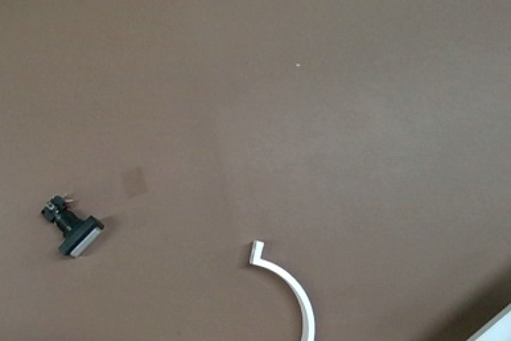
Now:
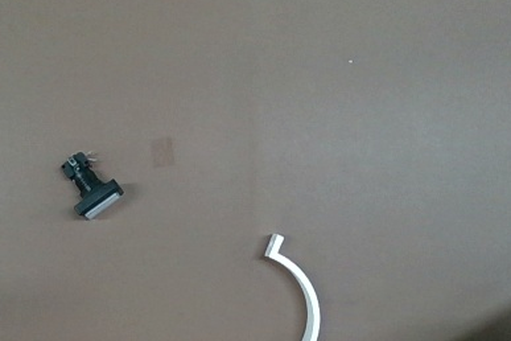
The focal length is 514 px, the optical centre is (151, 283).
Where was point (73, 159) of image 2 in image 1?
[51, 203]
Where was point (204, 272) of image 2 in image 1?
[193, 289]
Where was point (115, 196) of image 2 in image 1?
[96, 231]
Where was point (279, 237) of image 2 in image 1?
[259, 243]
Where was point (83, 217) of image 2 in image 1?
[69, 256]
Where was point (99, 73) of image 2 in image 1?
[63, 119]
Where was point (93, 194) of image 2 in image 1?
[74, 233]
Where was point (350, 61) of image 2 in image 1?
[297, 65]
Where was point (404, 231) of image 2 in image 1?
[381, 217]
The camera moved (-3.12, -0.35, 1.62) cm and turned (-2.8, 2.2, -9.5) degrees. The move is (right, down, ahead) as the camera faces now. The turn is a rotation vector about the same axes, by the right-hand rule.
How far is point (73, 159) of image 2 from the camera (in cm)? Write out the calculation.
In image 1: (51, 203)
Lens distortion: small
Corrected for the turn = (51, 203) rotated by (2.8, -2.2, 9.5) degrees = (46, 159)
Parallax in x = 46 - 73 = -27 px
Pixels from centre = 46 - 151 = -105 px
Depth = (focal length × move right - pixels from centre × move ahead) / parallax = (514 × (-3.12) - (-105) × 1.62) / (-27) = (-1603.68 - (-170.1)) / (-27) = -1433.58 / (-27) = 53.1 cm
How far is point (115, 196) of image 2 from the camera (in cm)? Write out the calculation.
In image 1: (96, 231)
Lens distortion: small
Corrected for the turn = (96, 231) rotated by (2.8, -2.2, 9.5) degrees = (87, 195)
Parallax in x = 87 - 115 = -28 px
Pixels from centre = 87 - 151 = -64 px
Depth = (focal length × move right - pixels from centre × move ahead) / parallax = (514 × (-3.12) - (-64) × 1.62) / (-28) = (-1603.68 - (-103.68)) / (-28) = -1500 / (-28) = 53.6 cm
